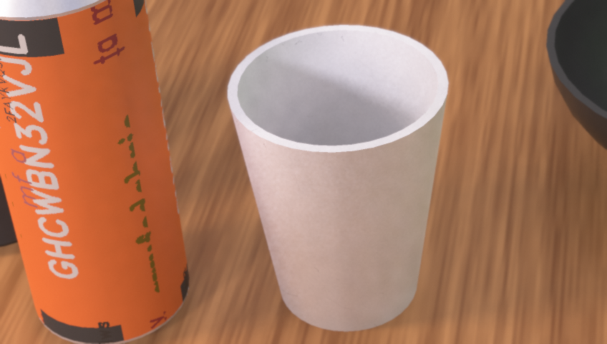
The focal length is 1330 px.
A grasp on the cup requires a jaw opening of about 2 in.
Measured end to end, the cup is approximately 4 in.
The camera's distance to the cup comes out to 15 in.
